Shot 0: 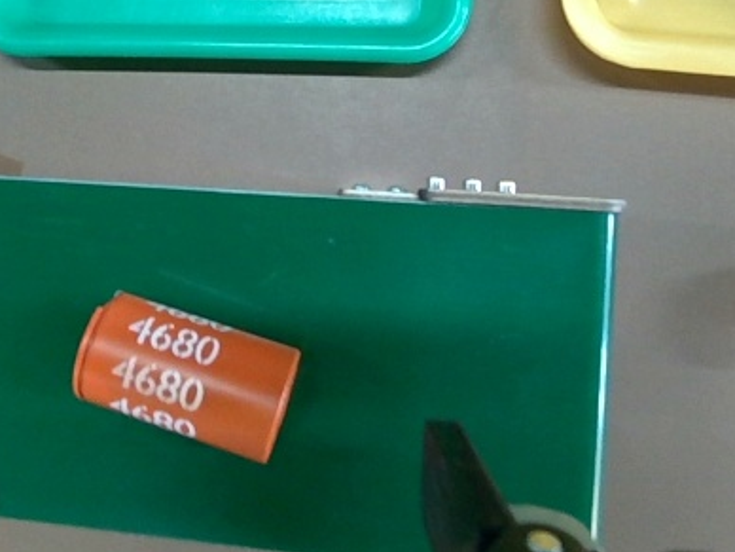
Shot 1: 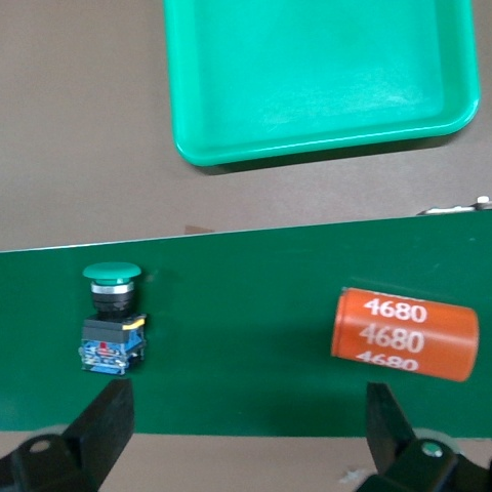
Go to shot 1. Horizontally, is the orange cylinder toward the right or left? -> right
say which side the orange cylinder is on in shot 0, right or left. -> left
